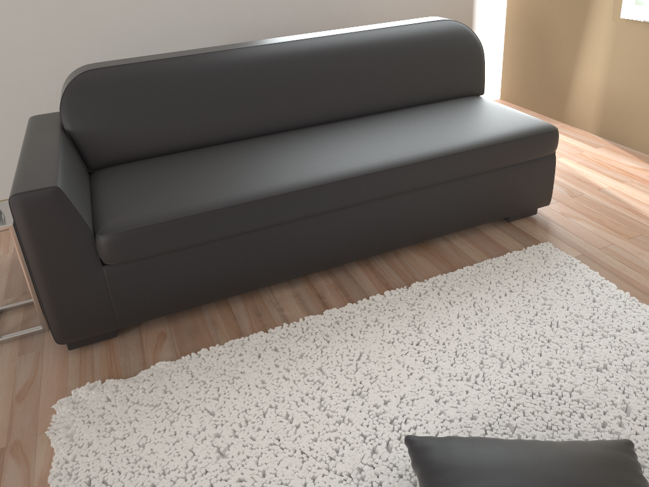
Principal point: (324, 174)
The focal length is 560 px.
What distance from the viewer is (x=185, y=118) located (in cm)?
244

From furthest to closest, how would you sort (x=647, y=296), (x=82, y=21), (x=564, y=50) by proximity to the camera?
(x=564, y=50) > (x=82, y=21) > (x=647, y=296)

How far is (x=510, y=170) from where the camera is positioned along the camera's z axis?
8.16 feet

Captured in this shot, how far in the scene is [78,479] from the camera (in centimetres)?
150

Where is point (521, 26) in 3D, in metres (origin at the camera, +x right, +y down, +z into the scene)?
(1.42, -1.06, 4.00)

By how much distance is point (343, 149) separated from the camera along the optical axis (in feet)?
7.70

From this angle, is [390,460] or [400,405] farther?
[400,405]

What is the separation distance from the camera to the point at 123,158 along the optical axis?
7.72ft

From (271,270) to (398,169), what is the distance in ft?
2.09

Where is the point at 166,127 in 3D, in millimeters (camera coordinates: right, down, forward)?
(-683, -202, 2409)

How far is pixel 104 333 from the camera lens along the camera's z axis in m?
2.02

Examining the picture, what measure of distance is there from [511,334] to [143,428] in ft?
4.00

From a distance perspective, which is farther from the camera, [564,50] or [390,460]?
[564,50]

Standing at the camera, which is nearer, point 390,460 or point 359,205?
point 390,460

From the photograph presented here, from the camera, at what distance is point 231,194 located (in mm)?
2034

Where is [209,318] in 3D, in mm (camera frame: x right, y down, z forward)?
(-441, 553, 2140)

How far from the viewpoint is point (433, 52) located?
2.87m

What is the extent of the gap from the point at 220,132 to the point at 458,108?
1164mm

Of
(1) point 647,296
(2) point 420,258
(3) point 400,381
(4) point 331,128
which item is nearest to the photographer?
(3) point 400,381

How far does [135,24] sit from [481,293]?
7.79ft

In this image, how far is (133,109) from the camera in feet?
7.80

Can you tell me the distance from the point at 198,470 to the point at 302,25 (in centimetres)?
270

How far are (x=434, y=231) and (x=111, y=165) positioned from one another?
1.41m
